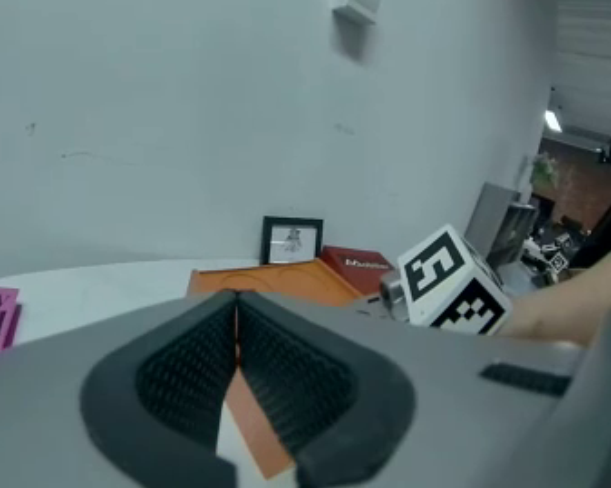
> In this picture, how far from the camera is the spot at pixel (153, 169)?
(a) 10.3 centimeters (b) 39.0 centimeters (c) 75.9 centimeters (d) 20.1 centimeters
(b)
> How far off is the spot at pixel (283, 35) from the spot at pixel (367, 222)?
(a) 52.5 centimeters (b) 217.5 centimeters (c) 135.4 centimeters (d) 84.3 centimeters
(a)
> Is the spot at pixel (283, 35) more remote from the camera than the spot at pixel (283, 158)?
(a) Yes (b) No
(b)
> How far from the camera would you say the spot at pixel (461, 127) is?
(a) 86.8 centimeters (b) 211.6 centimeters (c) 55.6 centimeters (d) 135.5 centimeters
(a)
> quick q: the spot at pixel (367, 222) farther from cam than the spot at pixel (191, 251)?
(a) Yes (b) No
(a)
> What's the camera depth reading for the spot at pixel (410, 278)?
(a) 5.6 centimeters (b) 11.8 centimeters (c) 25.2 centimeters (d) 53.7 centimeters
(c)
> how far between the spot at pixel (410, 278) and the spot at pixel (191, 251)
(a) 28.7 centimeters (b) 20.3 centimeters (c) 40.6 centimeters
(c)
